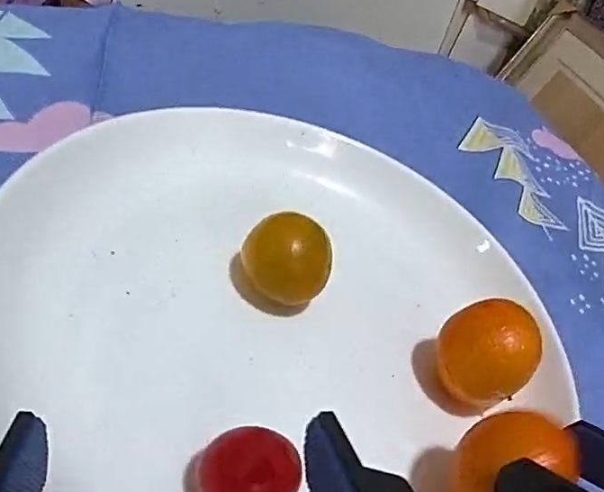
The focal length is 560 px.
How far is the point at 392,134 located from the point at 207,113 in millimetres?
176

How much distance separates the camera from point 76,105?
11.50 inches

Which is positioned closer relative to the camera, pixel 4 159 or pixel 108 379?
pixel 108 379

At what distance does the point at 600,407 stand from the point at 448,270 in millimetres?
131

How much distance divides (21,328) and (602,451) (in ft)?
0.682

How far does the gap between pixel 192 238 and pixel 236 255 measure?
0.021 m

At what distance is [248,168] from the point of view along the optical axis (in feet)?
0.924

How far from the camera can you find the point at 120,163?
23.9cm

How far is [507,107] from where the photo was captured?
0.532m

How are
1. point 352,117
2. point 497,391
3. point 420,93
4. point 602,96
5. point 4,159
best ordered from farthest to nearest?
point 602,96
point 420,93
point 352,117
point 4,159
point 497,391

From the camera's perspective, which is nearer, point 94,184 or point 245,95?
point 94,184

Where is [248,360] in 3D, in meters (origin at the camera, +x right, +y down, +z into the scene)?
(-0.020, 0.044, 0.211)

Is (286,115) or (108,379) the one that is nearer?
(108,379)

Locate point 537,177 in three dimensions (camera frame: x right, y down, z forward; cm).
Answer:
(21.1, -6.2, 45.8)

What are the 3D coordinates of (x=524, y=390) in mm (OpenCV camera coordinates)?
(106, 64, 238)

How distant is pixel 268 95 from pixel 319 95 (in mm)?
46

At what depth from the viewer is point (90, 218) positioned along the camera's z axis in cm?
22.2

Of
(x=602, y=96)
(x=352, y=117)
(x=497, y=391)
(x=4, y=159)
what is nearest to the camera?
(x=497, y=391)

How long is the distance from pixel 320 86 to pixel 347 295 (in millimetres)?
215

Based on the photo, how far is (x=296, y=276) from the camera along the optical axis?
21.4 centimetres

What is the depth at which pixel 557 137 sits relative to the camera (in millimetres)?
551

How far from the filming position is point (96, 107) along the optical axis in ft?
0.973

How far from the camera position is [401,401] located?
0.737 ft
